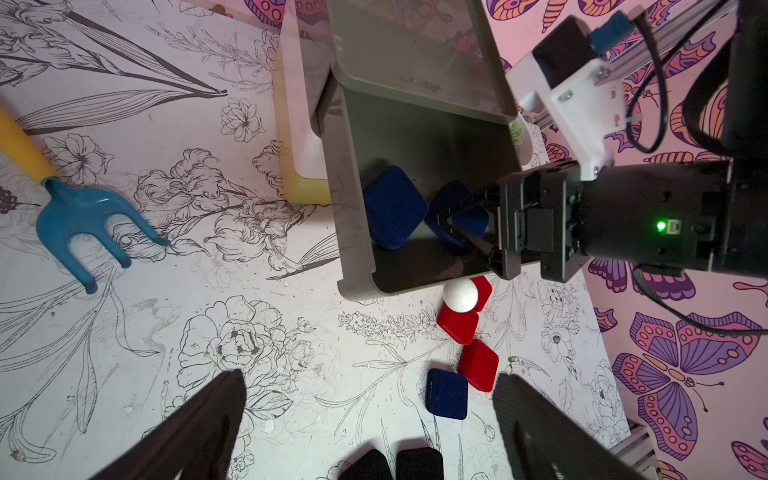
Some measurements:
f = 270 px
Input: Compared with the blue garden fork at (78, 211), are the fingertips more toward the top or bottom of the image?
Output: The fingertips are nearer the bottom of the image than the blue garden fork at (78, 211).
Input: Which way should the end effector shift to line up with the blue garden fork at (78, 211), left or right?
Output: Left, that's it.
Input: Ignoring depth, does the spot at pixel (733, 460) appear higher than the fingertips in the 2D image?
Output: No.
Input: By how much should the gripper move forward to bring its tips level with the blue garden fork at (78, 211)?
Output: It's 18.4 centimetres.
